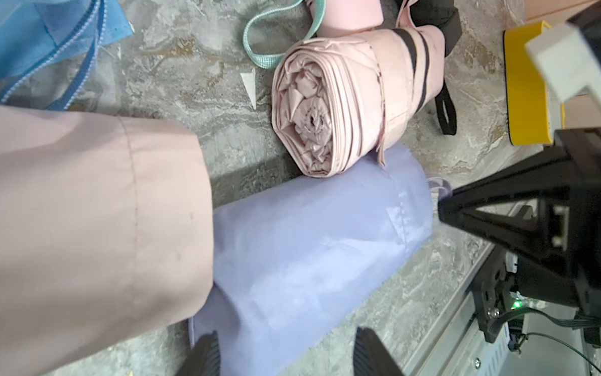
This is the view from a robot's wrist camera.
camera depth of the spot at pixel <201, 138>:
15.7 centimetres
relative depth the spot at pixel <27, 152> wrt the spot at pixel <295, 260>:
-5.4 centimetres
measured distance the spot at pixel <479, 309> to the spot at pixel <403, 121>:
25.3 centimetres
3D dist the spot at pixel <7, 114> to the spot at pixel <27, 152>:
1.2 centimetres
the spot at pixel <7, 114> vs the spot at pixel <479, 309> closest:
the spot at pixel <7, 114>
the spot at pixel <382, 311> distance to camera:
25.6 centimetres
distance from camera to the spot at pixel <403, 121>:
20.0 centimetres
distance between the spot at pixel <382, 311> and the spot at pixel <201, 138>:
17.8 centimetres
